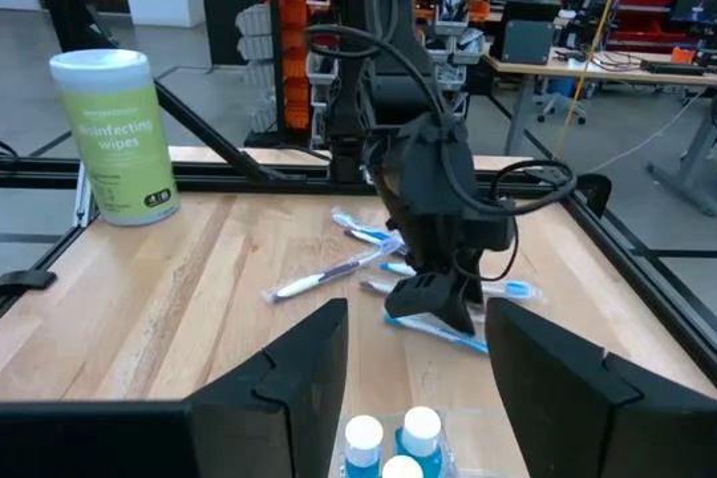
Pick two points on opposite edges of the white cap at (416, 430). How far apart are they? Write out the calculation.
Actual size ~ 2.2 cm
Edge pixels: (403, 429), (439, 434)
Size in pixels = sqrt((439 - 403)**2 + (434 - 429)**2) = 36 px
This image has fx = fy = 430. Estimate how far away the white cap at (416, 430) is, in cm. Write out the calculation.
Distance = focal length * actual size / size in pixels = 430 * 2.2 / 36 = 26.3 cm
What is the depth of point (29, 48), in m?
4.37
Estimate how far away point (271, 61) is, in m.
2.52
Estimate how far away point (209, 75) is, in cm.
400.8
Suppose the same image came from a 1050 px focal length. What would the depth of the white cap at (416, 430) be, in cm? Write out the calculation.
Distance = focal length * actual size / size in pixels = 1050 * 2.2 / 36 = 64.2 cm
